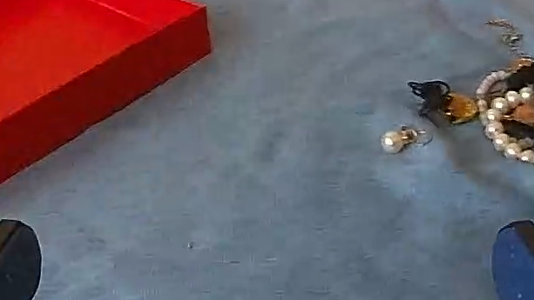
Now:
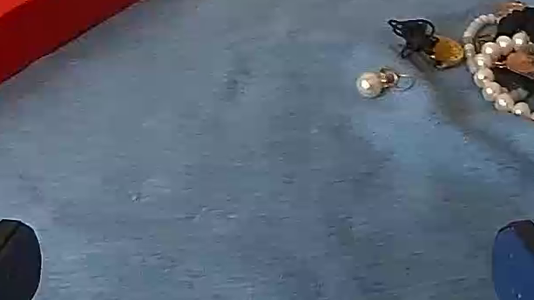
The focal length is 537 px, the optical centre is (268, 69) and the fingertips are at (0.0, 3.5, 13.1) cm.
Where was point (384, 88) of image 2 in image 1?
[405, 144]
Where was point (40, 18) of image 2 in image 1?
[90, 89]
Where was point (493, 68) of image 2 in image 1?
[502, 121]
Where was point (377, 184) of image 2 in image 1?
[399, 228]
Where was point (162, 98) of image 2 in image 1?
[206, 160]
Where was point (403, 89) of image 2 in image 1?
[422, 144]
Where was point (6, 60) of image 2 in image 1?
[61, 127]
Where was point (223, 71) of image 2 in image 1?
[260, 135]
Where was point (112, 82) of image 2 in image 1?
[160, 146]
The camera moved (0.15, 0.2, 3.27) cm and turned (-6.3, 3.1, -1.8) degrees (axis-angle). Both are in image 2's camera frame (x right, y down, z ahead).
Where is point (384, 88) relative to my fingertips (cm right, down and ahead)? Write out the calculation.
Match in image 1: (405, 144)
Lens distortion: too large to triangulate
Depth by eye ≈ 24.8 cm
Right of the camera = (x − centre x) × depth ÷ focal length = (384 − 268) × 24.8 ÷ 537 = 5.4 cm
Down from the camera = (y − centre y) × depth ÷ focal length = (88 − 69) × 24.8 ÷ 537 = 0.9 cm
Offset = (right, down, depth) − fingertips = (5.4, 0.9, 24.8) − (0.0, 3.5, 13.1) = (5.4, -2.6, 11.7) cm
If I closed now, would that point be between the fingertips? no
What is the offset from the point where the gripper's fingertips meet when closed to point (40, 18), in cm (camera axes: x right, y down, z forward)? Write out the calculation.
Match in image 1: (90, 89)
Lens distortion: too large to triangulate
Depth by eye ≈ 26.7 cm
Right of the camera ≈ -12.1 cm
Down from the camera ≈ -2.7 cm
Offset = (right, down, depth) − fingertips = (-12.1, -2.7, 26.7) − (0.0, 3.5, 13.1) = (-12.1, -6.2, 13.6) cm
If I closed now, would that point be between the fingertips? no
